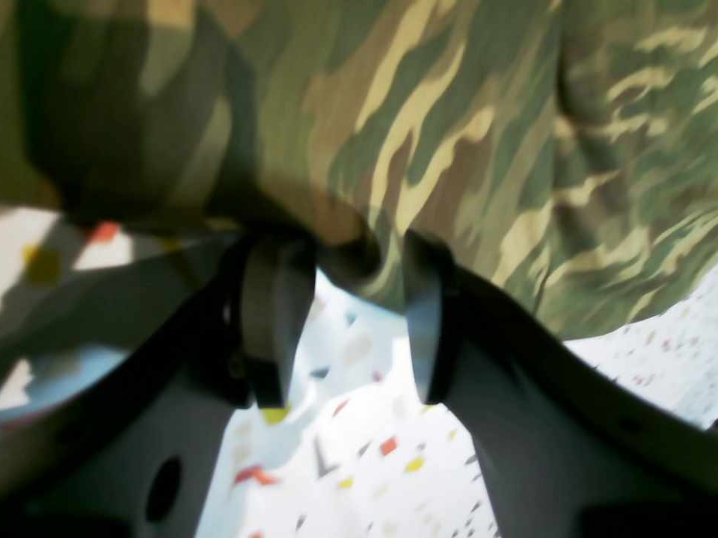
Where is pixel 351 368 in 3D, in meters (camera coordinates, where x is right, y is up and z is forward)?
(-0.003, -0.035, 0.145)

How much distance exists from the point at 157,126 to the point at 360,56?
5.4cm

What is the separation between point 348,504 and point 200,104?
0.166 meters

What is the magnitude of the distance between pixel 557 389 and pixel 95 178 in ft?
0.314

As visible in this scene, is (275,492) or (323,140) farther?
(275,492)

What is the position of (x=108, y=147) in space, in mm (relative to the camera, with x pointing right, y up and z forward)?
(-53, 26, 84)

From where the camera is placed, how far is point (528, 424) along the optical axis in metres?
0.065

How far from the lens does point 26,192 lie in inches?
3.20

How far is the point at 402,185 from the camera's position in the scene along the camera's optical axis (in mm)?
116

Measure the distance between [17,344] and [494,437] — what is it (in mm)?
98

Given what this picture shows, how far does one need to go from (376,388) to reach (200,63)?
11.9 centimetres

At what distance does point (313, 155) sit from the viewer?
0.106 metres

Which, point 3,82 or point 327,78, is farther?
point 327,78

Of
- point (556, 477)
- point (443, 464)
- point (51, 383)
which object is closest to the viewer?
point (556, 477)

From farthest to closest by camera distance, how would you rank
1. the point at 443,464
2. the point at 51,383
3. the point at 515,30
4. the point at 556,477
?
the point at 443,464
the point at 515,30
the point at 51,383
the point at 556,477

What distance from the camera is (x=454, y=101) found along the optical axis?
0.122m

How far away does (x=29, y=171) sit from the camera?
80mm

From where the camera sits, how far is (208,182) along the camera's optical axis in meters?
0.093

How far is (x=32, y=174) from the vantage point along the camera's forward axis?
0.081 metres

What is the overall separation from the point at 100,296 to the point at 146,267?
1.1 centimetres

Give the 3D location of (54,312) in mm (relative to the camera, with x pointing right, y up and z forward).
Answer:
(-66, -9, 86)

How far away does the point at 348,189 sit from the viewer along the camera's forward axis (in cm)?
10.6
